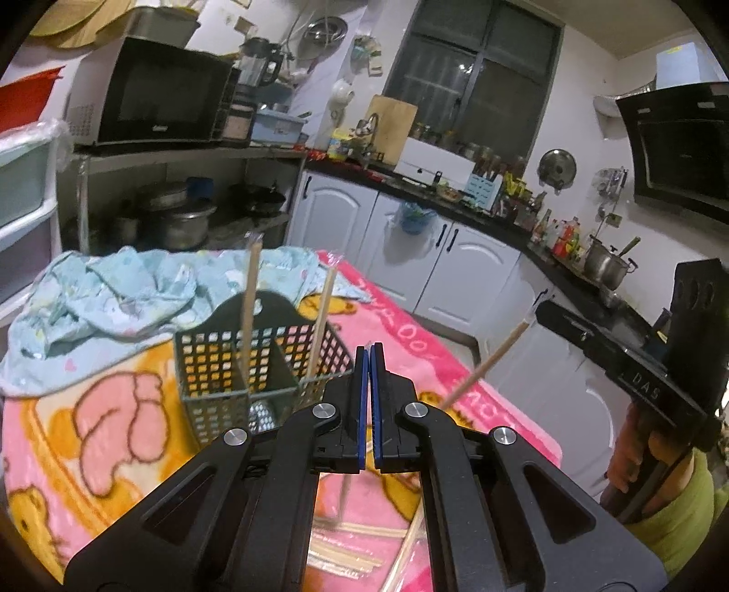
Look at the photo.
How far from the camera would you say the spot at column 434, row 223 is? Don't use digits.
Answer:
four feet
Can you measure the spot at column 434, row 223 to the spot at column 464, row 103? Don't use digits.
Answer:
four feet
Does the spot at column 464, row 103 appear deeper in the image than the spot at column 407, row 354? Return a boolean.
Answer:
true
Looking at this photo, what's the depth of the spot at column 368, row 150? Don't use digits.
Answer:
five feet
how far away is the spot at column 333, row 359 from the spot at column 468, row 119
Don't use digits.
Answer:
seven feet
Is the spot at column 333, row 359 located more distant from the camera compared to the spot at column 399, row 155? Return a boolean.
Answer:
false
